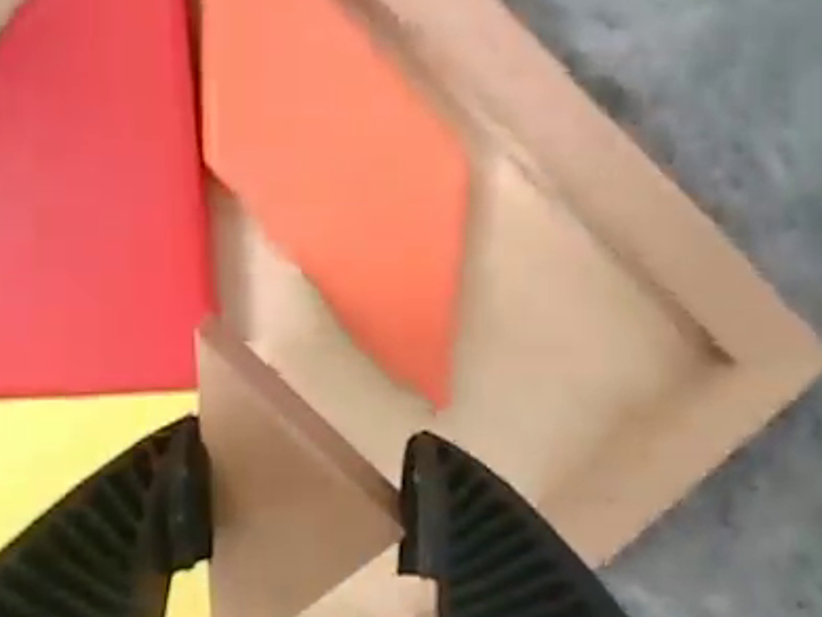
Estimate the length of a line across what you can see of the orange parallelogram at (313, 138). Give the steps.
Real size ≈ 2.9 cm
Opposite edges: (240, 201), (399, 66)
Size in the image = √((399 - 240)² + (201 - 66)²) = 209 px
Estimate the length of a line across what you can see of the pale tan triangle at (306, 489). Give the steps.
Real size ≈ 2.2 cm
Opposite edges: (212, 495), (389, 484)
Size in the image = √((389 - 212)² + (495 - 484)²) = 177 px
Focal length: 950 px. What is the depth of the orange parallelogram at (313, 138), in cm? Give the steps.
Depth = focal length × real size / size in the image = 950 × 2.9 / 209 = 13.2 cm
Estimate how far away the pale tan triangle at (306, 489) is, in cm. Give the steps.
Depth = focal length × real size / size in the image = 950 × 2.2 / 177 = 11.8 cm
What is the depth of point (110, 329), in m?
0.139
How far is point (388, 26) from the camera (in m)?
0.130
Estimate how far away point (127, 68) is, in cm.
12.9
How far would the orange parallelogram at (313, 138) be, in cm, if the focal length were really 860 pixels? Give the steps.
Depth = focal length × real size / size in the image = 860 × 2.9 / 209 = 11.9 cm
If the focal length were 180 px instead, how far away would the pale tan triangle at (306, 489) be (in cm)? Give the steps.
Depth = focal length × real size / size in the image = 180 × 2.2 / 177 = 2.2 cm
